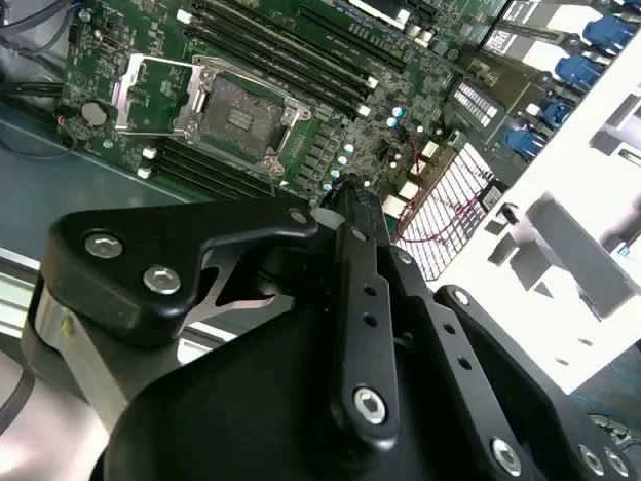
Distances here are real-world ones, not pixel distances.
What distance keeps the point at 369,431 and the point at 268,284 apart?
0.061 metres

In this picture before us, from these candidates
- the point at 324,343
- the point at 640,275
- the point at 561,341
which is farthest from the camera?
the point at 561,341

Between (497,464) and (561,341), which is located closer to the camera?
(497,464)

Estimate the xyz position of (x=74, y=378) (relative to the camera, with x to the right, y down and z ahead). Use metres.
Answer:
(-0.052, 0.029, 0.086)

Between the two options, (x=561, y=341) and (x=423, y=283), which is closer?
(x=423, y=283)

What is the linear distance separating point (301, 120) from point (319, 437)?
30.5 centimetres

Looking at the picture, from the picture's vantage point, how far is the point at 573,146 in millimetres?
191

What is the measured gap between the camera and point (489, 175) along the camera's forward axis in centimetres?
25.1

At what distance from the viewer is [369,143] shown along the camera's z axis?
0.349 meters

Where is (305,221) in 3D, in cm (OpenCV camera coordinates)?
(-0.4, -0.5, 11.5)

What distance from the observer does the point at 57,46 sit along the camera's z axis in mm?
330

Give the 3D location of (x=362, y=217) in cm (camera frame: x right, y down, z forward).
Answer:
(1.5, -0.8, 14.7)

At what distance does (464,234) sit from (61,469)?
42.2 centimetres

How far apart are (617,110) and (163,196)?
38.1 cm

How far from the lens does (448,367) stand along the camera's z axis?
8.2 centimetres

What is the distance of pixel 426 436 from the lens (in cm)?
7.4

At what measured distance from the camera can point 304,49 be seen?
0.309 m

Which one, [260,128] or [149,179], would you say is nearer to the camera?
[260,128]

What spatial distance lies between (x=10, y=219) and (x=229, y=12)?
207 mm

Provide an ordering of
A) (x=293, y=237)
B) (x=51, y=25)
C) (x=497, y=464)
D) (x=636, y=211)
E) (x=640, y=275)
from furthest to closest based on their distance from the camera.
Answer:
1. (x=640, y=275)
2. (x=636, y=211)
3. (x=51, y=25)
4. (x=293, y=237)
5. (x=497, y=464)

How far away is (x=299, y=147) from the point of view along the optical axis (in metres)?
0.352

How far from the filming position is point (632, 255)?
0.399 m

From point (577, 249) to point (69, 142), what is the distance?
44.8cm
